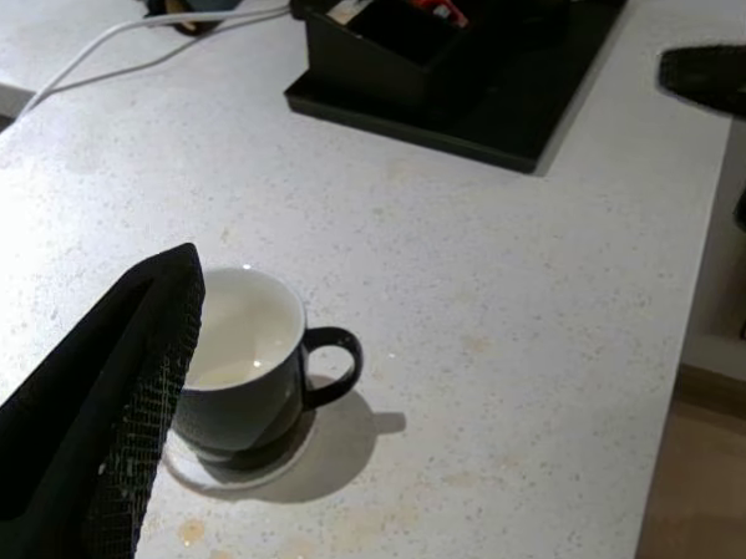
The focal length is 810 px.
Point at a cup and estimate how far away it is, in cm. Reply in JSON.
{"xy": [247, 395], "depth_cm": 41.7}
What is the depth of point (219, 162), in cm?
68.2
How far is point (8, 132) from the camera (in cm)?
70.0
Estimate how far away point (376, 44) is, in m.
0.723
